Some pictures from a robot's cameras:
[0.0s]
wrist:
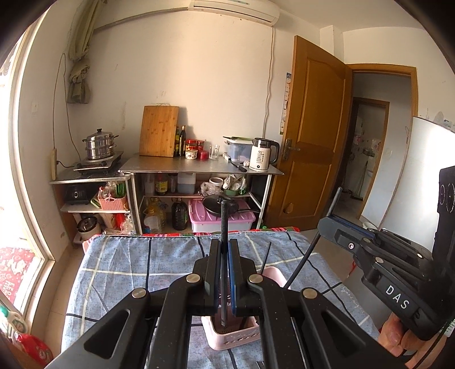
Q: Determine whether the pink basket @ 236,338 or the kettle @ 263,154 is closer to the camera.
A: The pink basket.
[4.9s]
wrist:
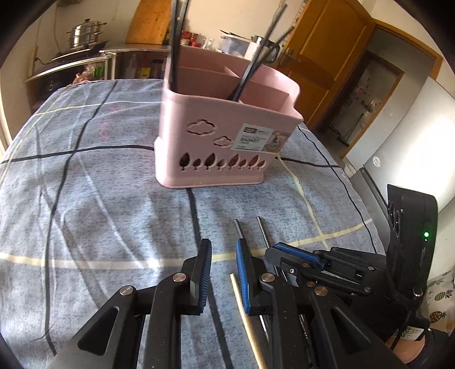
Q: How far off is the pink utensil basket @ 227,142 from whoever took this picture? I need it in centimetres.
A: 16.7 centimeters.
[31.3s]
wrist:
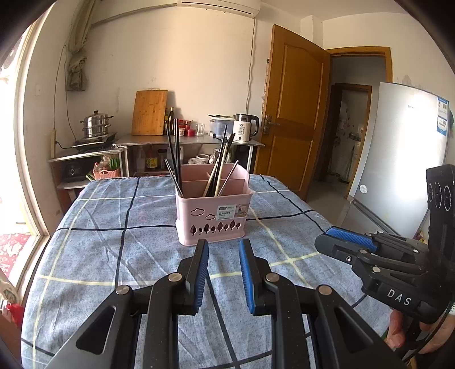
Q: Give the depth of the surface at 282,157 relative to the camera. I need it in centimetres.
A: 165.5 centimeters.
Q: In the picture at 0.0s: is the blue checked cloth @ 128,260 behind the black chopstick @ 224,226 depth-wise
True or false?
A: True.
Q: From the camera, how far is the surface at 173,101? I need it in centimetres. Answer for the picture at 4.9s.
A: 11.5 centimeters.
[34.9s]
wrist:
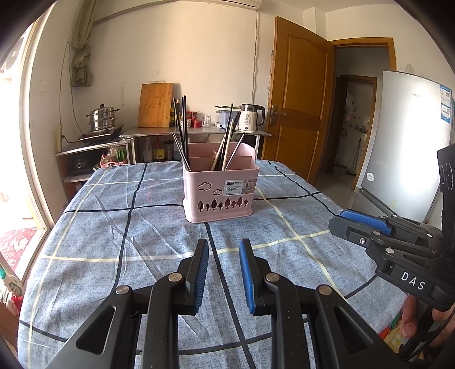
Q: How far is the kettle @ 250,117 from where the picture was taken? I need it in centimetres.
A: 127.0 centimeters.
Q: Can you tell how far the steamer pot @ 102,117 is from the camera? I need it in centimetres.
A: 103.8 centimeters.
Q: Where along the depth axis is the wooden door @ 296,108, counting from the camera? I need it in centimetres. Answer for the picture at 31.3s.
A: 142.6 centimeters.
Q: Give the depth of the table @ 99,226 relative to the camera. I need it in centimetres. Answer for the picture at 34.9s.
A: 29.4 centimeters.
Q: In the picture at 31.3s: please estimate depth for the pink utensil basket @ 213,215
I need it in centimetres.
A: 33.6 centimeters.
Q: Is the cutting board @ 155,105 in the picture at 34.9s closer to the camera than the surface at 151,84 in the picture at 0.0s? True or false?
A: False.
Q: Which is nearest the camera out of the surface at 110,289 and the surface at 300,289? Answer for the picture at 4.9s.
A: The surface at 300,289.
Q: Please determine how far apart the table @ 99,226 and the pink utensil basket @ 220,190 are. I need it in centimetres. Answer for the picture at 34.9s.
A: 26.8 centimeters.
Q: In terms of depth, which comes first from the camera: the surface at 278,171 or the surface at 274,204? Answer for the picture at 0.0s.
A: The surface at 278,171.
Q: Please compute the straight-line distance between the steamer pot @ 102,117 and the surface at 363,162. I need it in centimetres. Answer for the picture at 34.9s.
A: 340.1 centimeters.
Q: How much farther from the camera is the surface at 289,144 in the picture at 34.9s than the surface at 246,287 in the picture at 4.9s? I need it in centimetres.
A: 152.5 centimeters.
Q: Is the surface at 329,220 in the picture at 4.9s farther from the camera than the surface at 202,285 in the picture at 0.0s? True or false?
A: True.
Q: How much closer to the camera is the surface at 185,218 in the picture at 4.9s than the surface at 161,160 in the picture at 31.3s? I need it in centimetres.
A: 137.2 centimeters.
